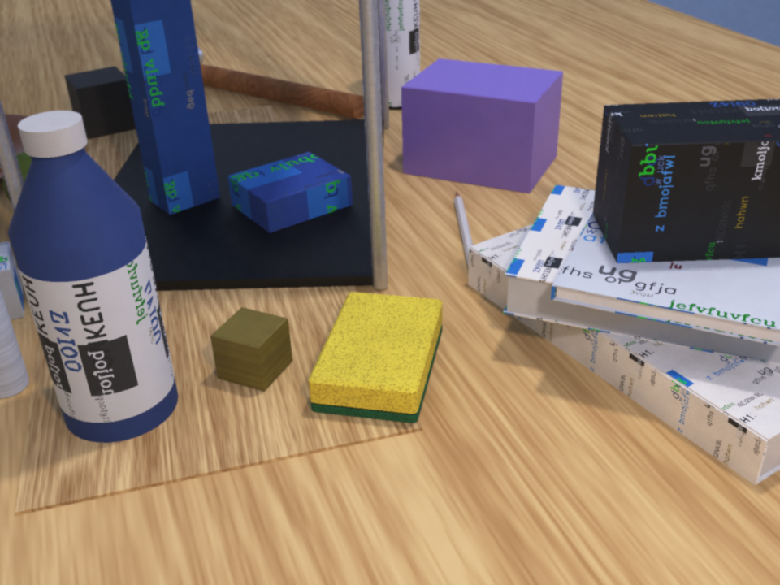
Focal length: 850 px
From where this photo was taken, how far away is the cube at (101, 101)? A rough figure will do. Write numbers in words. Eight hundred seventy-nine millimetres
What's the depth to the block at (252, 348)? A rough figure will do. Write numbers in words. Five hundred six millimetres
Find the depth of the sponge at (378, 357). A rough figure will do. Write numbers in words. Five hundred seven millimetres
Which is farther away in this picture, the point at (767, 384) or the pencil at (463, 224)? The pencil at (463, 224)
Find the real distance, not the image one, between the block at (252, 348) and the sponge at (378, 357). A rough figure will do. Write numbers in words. Seventy-five millimetres
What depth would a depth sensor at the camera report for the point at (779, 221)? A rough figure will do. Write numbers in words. Four hundred ninety-three millimetres
